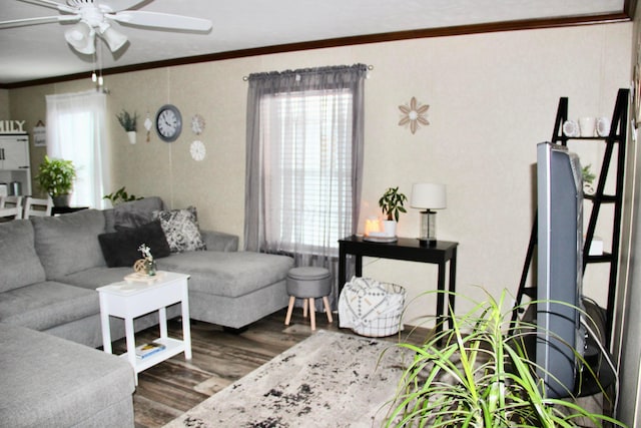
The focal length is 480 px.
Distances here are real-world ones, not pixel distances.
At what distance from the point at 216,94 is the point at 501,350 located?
457 cm

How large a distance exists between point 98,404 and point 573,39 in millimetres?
3709

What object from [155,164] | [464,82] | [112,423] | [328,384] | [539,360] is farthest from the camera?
[155,164]

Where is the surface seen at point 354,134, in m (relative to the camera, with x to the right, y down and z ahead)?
(0.29, -0.68, 4.18)

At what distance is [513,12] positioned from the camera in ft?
11.0

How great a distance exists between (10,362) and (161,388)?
94 cm

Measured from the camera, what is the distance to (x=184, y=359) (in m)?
3.42

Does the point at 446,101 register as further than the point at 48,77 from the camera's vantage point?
No

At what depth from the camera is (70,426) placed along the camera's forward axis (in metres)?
2.10

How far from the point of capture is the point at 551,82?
11.6 feet

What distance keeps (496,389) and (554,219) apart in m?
0.75

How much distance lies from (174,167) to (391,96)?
8.57 ft

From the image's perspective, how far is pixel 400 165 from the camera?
13.5 ft

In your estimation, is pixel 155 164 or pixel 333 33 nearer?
pixel 333 33

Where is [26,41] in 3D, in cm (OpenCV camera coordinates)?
(-264, -155, 435)

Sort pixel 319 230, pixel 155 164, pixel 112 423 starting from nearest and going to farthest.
pixel 112 423 < pixel 319 230 < pixel 155 164

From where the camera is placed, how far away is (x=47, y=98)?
250 inches

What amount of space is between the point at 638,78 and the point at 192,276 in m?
3.27

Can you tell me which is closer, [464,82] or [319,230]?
[464,82]

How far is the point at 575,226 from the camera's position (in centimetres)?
152

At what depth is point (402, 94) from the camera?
4059 mm

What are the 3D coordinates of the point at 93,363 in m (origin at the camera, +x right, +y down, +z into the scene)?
(-1.09, 0.72, 2.32)

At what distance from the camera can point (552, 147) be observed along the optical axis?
143cm
